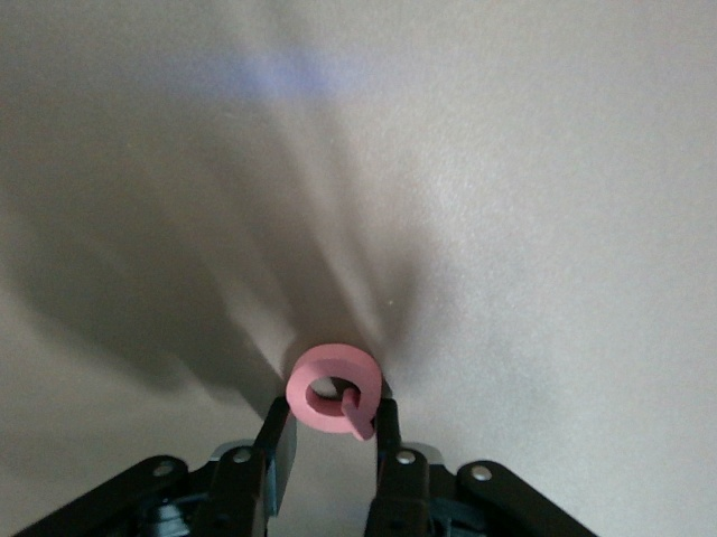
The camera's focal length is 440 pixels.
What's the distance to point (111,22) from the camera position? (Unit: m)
About 0.104 m.

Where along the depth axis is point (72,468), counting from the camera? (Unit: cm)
I'd say 16.5 cm.

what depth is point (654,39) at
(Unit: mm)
I'd estimate 110 mm.

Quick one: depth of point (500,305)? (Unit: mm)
Point (500,305) sits about 142 mm away.

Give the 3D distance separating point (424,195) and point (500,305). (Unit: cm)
Somewhere around 4.6 cm.

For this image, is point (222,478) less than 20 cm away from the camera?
Yep.

